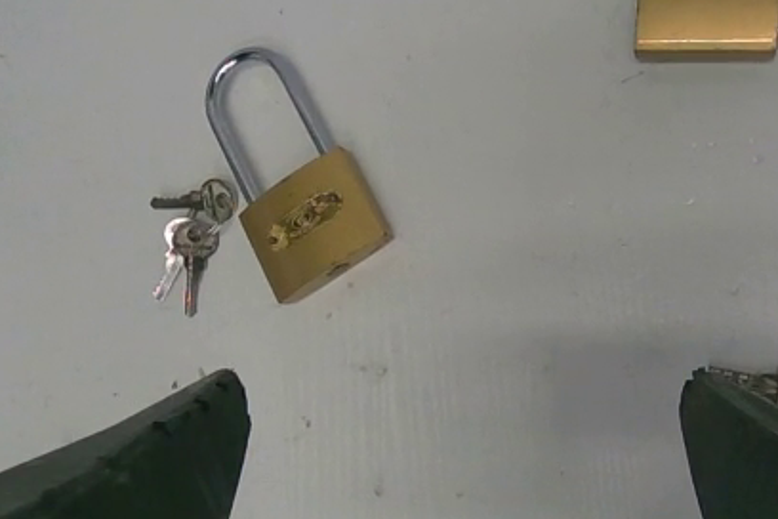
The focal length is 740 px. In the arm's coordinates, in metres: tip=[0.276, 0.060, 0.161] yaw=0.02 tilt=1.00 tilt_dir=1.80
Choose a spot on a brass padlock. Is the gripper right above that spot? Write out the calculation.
Brass padlock: pixel (313, 226)
Going straight down, the gripper lands at: (584, 375)
Gap right in the picture ≈ -0.110 m
Gap up in the picture ≈ 0.061 m
Picture right, in the arm's axes = (cos(yaw), sin(yaw)) = (cos(0.02), sin(0.02)) = (1.000, 0.020)
Picture up, in the arm's axes = (-sin(yaw), cos(yaw)) = (-0.020, 1.000)
Move = gap right * picture right + gap up * picture up = -0.110 * (1.000, 0.020) + 0.061 * (-0.020, 1.000) = (-0.111, 0.059) m
Target = tip + move = (0.276, 0.060) + (-0.111, 0.059) = (0.165, 0.119) m
Length of the move = sqrt((-0.111)^2 + 0.059^2) = 0.126 m
Lined up (within 0.02 m)? 0.126 >= 0.02, so no
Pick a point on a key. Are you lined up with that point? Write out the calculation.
Key: pixel (195, 241)
Going straight down, the gripper lands at: (584, 375)
Gap right in the picture ≈ -0.178 m
Gap up in the picture ≈ 0.060 m
Picture right, in the arm's axes = (cos(yaw), sin(yaw)) = (cos(0.02), sin(0.02)) = (1.000, 0.020)
Picture up, in the arm's axes = (-sin(yaw), cos(yaw)) = (-0.020, 1.000)
Move = gap right * picture right + gap up * picture up = -0.178 * (1.000, 0.020) + 0.060 * (-0.020, 1.000) = (-0.179, 0.056) m
Target = tip + move = (0.276, 0.060) + (-0.179, 0.056) = (0.097, 0.116) m
Length of the move = sqrt((-0.179)^2 + 0.056^2) = 0.188 m
Lined up (within 0.02 m)? 0.188 >= 0.02, so no
